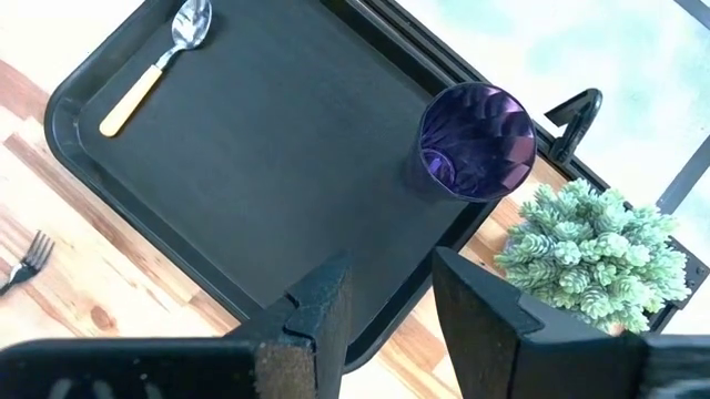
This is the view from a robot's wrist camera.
the purple cup at [477, 140] depth (from camera) (cm):
33.8
tool tip to the bushy green plant at [587, 249] along axis (cm):
16.3
the purple cup at [477, 140] offset left or right of the fingertips (cm; positive means right):
9.7
fingertip-to-bushy green plant at [587, 249] lateral offset (cm; count right as positive):
17.2
